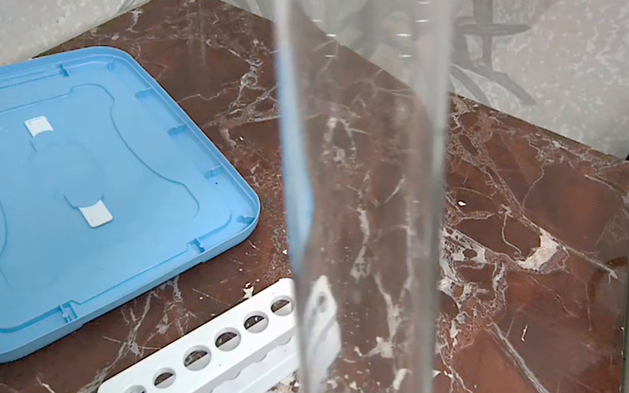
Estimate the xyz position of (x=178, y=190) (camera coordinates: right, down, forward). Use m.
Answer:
(-0.126, -0.005, 0.503)

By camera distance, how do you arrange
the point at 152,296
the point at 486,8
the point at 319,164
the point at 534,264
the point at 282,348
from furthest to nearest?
the point at 486,8 > the point at 534,264 > the point at 152,296 > the point at 282,348 > the point at 319,164

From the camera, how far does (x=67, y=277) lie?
0.428 metres

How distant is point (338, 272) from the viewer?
54 mm

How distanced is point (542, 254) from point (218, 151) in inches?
13.45

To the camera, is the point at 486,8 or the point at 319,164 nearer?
the point at 319,164

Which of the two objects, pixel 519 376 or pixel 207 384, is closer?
pixel 207 384

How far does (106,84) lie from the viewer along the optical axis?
61.0 cm

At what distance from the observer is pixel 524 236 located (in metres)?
0.504

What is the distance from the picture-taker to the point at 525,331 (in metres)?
0.424

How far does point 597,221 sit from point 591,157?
0.116 metres

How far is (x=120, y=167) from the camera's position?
1.706 ft

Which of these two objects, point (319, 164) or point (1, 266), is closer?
point (319, 164)

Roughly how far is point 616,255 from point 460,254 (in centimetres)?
17.3

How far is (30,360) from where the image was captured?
0.386m

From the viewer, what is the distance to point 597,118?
2.139ft

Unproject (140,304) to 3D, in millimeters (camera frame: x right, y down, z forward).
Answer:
(-134, 80, 422)

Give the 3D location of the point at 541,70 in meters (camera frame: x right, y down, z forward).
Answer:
(0.312, -0.161, 0.654)

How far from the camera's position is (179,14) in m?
0.753

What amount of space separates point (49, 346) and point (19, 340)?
0.067 feet

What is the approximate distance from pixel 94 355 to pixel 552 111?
0.613 m

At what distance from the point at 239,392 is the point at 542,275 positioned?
0.299 meters

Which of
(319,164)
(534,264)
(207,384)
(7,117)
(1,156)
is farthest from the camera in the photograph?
(7,117)
